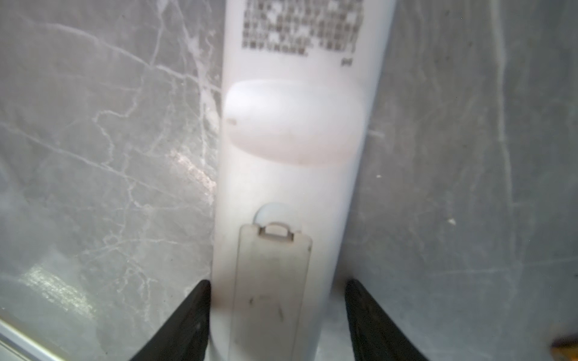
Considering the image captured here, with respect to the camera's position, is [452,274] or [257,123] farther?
[452,274]

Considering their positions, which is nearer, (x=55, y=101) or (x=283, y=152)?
(x=283, y=152)

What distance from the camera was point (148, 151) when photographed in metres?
0.088

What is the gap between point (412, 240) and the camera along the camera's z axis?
0.288 feet

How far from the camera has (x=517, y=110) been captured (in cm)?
7.3

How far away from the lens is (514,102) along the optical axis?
0.237ft

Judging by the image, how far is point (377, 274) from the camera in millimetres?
93

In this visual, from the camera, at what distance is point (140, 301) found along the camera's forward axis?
0.109m

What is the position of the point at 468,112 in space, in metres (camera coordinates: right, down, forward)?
(0.068, -0.021, 0.074)

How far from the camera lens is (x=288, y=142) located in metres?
0.064

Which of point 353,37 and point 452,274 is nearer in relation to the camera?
point 353,37

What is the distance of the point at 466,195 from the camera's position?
3.20 inches

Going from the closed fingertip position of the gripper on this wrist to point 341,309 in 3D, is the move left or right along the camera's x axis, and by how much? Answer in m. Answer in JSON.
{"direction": "right", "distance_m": 0.030}

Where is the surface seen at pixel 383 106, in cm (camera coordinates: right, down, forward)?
(3.8, -2.4, 7.6)

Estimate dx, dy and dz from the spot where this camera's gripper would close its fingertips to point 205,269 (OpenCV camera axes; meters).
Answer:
(-0.037, -0.007, 0.006)

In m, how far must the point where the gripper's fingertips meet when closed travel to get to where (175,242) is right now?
0.055

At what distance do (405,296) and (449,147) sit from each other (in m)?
0.065

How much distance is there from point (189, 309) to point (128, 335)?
0.078 m

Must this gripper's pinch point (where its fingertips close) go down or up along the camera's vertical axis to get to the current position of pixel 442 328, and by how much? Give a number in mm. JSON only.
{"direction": "down", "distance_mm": 18}

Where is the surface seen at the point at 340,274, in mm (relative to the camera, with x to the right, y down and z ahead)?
(27, 44, 95)

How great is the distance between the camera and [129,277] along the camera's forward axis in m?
0.106

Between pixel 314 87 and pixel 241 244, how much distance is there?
5.4 cm

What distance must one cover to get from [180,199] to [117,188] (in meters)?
0.030

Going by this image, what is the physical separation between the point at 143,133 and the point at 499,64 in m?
0.137

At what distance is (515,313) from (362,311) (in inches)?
3.04
